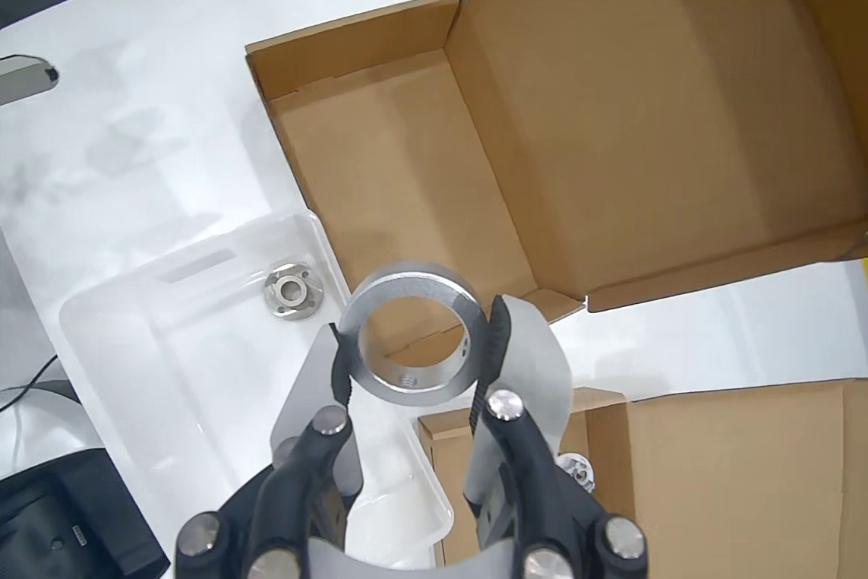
(1) To grasp the silver washer at (291, 289), what opening width is needed? Use centimetres.
Solution: 5.5
